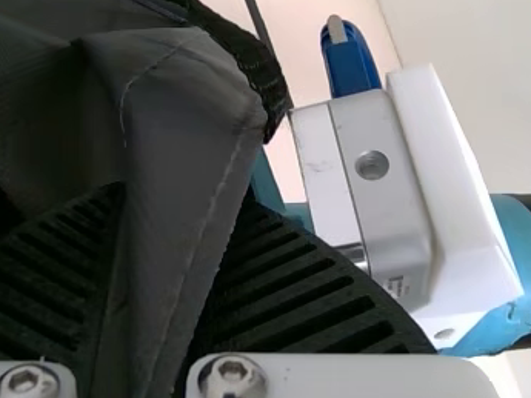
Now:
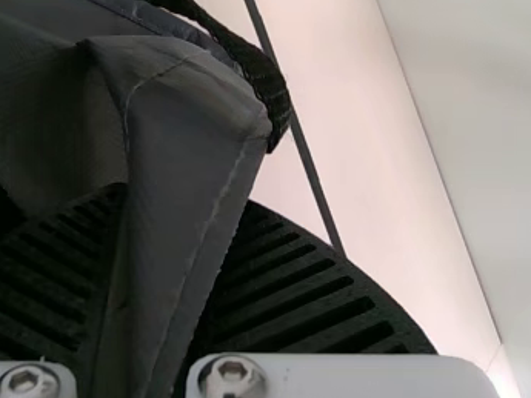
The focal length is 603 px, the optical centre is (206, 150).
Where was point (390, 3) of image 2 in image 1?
[391, 6]
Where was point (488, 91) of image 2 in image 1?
[489, 94]
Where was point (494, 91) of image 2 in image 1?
[495, 94]
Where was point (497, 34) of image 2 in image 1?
[499, 38]
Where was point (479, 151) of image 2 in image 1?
[480, 154]
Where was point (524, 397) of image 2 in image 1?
out of view
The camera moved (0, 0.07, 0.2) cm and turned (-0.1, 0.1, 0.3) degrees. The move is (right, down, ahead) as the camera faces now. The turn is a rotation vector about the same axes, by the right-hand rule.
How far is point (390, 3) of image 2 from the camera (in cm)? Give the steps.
Match in image 1: (391, 6)
Lens distortion: small
Without the rotation = (391, 6) rotated by (0.1, -0.1, -0.3) degrees = (389, 4)
Disparity in x = 389 − 390 = -1 px, too small to triangulate
Estimated depth ≈ 83.2 cm
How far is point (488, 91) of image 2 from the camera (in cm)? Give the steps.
Match in image 1: (489, 94)
Lens distortion: small
Without the rotation = (489, 94) rotated by (0.1, -0.1, -0.3) degrees = (487, 92)
Disparity in x = 487 − 488 = -1 px, too small to triangulate
Estimated depth ≈ 77.3 cm
